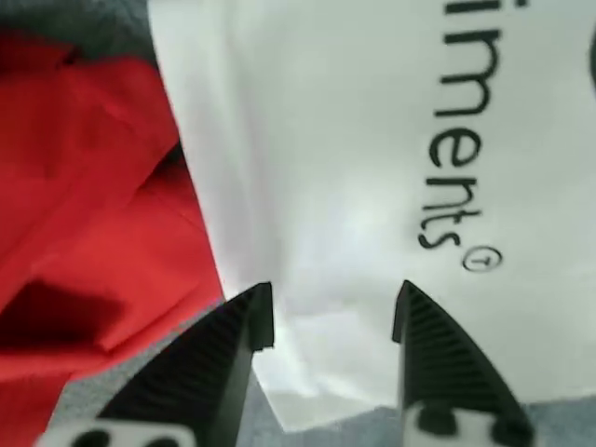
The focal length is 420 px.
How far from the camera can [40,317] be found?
0.385 ft

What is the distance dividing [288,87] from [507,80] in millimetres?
59

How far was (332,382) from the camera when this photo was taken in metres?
0.169

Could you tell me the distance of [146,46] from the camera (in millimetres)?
108

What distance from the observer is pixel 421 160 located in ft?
0.403

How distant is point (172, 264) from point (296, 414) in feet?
0.309

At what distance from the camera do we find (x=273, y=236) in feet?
0.430

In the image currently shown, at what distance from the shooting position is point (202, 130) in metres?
0.112

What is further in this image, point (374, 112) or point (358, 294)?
point (358, 294)

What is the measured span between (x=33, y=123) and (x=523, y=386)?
19.3cm

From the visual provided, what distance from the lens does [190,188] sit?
0.114m

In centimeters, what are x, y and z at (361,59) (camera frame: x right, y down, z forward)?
(1.7, -4.3, 10.9)

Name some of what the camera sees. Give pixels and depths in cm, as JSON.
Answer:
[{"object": "red shirt", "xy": [85, 186], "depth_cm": 8.8}]

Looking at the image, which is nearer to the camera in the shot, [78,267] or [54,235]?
[54,235]

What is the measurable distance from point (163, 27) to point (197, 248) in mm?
57

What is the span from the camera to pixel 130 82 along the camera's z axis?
99 mm

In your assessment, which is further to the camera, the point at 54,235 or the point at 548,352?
the point at 548,352

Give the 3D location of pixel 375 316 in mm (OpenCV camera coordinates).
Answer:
(29, 33, 153)
